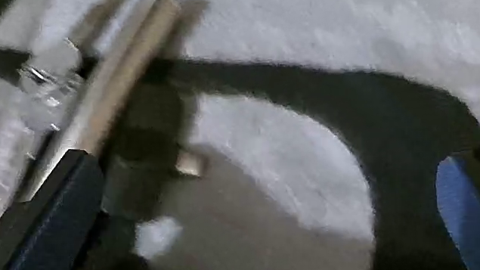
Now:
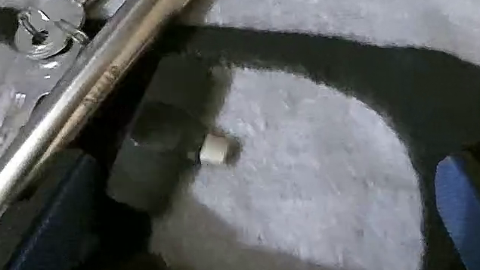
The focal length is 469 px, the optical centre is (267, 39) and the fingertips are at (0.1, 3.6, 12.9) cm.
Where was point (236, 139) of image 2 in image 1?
[207, 157]
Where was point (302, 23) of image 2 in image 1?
[264, 54]
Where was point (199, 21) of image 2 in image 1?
[174, 56]
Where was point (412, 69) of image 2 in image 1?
[363, 91]
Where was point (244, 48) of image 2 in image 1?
[213, 78]
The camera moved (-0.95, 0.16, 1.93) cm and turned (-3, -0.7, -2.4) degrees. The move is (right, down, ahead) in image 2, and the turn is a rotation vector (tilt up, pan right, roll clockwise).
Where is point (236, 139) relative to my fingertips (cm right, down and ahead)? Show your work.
Match in image 1: (207, 157)
Lens distortion: small
Without the rotation = (207, 157) rotated by (3, 0.7, 2.4) degrees = (209, 129)
Parallax in x = 209 - 236 = -27 px
Pixels from centre = 209 - 267 = -58 px
Depth = (focal length · move right - pixels from centre · move ahead) / parallax = (469 · (-0.95) - (-58) · 1.93) / (-27) = (-445.55 - (-111.94)) / (-27) = -333.61 / (-27) = 12.4 cm
Right of the camera = (x - centre x) · depth / focal length = (236 - 267) · 12.4 / 469 = -0.8 cm
Down from the camera = (y - centre y) · depth / focal length = (139 - 39) · 12.4 / 469 = 2.6 cm
From the fingertips = (right, down, depth) - fingertips = (-0.8, 2.6, 12.4) - (0.1, 3.6, 12.9) = (-0.9, -1.0, -0.5) cm
Is that point where the fingertips would close? maybe
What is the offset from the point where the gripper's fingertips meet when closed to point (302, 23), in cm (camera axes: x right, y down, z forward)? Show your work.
Match in image 1: (264, 54)
Lens distortion: small
Without the rotation = (264, 54) rotated by (3, 0.7, 2.4) degrees = (270, 29)
Parallax in x = 270 - 302 = -32 px
Pixels from centre = 270 - 267 = 3 px
Depth = (focal length · move right - pixels from centre · move ahead) / parallax = (469 · (-0.95) - 3 · 1.93) / (-32) = (-445.55 - 5.79) / (-32) = -451.34 / (-32) = 14.1 cm
Right of the camera = (x - centre x) · depth / focal length = (302 - 267) · 14.1 / 469 = 1.1 cm
Down from the camera = (y - centre y) · depth / focal length = (23 - 39) · 14.1 / 469 = -0.5 cm
From the fingertips = (right, down, depth) - fingertips = (1.1, -0.5, 14.1) - (0.1, 3.6, 12.9) = (1.0, -4.1, 1.2) cm
Is that point where the fingertips would close? no
